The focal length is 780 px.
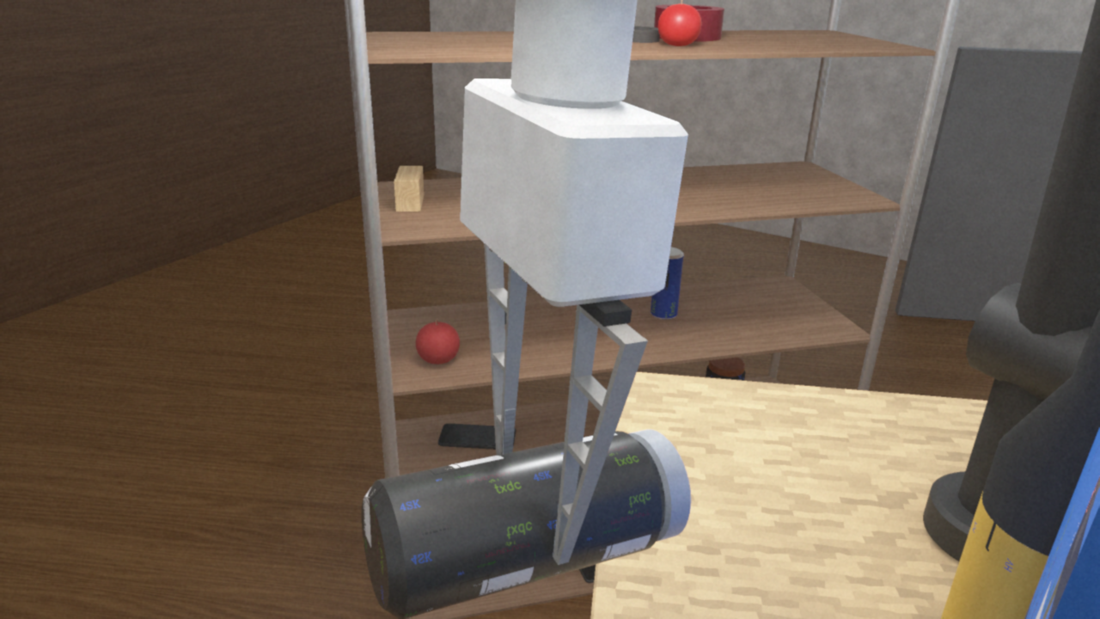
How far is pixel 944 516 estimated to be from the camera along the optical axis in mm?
623

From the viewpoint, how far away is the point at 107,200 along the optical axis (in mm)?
2762

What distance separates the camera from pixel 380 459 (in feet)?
6.36

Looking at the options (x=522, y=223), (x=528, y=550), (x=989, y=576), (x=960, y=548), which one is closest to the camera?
(x=522, y=223)

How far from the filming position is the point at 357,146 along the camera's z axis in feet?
4.48

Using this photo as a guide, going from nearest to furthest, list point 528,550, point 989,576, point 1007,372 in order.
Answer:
point 528,550 < point 989,576 < point 1007,372

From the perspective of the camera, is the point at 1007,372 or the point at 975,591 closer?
the point at 975,591

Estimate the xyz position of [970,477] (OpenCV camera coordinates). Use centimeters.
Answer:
(33.5, 13.4, 62.0)

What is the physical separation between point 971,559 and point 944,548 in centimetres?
18.3

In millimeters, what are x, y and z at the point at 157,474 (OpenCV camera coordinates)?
(-942, 397, 1865)

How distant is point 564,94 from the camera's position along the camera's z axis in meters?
0.27

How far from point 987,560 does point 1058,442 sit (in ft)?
0.28

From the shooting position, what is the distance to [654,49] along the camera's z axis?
1.18 meters

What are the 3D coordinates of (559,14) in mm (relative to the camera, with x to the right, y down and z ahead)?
(3, -99, 259)

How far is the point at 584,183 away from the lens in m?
0.25

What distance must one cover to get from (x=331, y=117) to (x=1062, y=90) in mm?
2852

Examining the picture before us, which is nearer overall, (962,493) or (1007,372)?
(1007,372)

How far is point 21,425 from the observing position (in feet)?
6.67

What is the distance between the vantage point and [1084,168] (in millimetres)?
489

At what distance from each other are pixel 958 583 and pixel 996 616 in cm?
3.1

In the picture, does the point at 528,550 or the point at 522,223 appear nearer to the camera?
the point at 522,223

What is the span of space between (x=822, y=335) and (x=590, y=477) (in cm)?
125.8

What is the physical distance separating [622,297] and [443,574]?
5.50 inches
